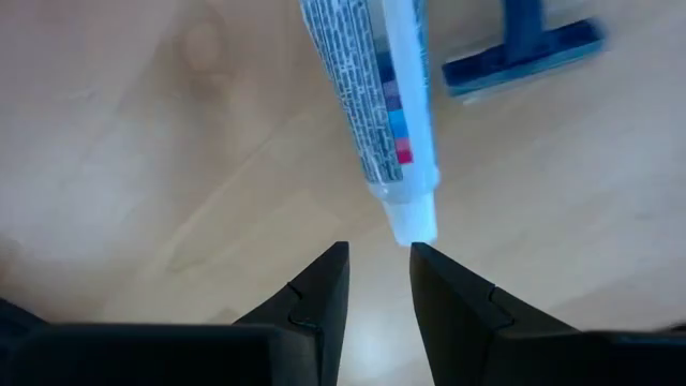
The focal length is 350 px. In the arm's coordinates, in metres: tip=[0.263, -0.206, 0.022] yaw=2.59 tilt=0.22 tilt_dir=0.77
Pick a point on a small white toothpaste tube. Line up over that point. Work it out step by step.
Small white toothpaste tube: at (368, 32)
Where the gripper would land: (376, 199)
Gap right in the picture: about -0.005 m
Gap up in the picture: about 0.063 m
Picture right, in the arm's axes = (cos(yaw), sin(yaw)) = (cos(2.59), sin(2.59)) = (-0.852, 0.524)
Picture up, in the arm's axes = (-sin(yaw), cos(yaw)) = (-0.524, -0.852)
Move = gap right * picture right + gap up * picture up = -0.005 * (-0.852, 0.524) + 0.063 * (-0.524, -0.852) = (-0.029, -0.056) m
Goal = tip + move = (0.263, -0.206) + (-0.029, -0.056) = (0.234, -0.262) m
Length of the move = sqrt((-0.029)^2 + (-0.056)^2) = 0.063 m
Already lined up (within 0.02 m)? 0.063 >= 0.02, so no
